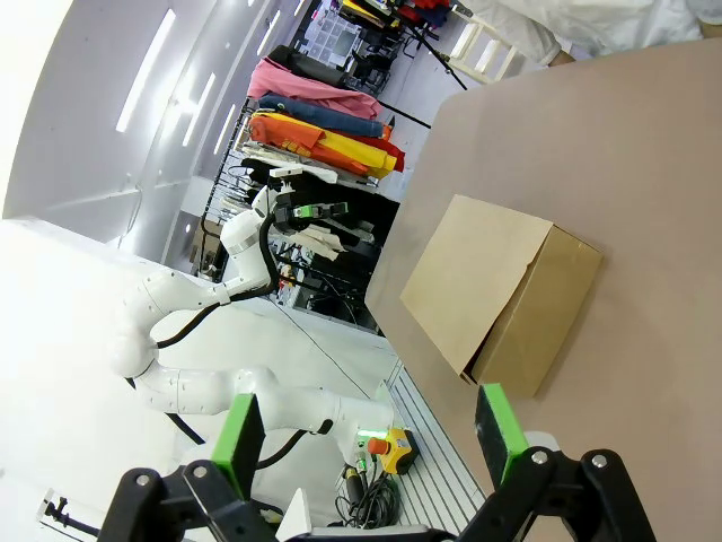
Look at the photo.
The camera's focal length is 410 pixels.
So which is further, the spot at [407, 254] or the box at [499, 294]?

the spot at [407, 254]

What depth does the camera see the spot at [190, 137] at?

497.2 cm

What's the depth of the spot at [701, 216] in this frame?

27.6 cm

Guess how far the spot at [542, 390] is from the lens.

41.8 cm

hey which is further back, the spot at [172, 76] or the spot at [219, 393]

the spot at [172, 76]

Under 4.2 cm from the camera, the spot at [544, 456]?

no

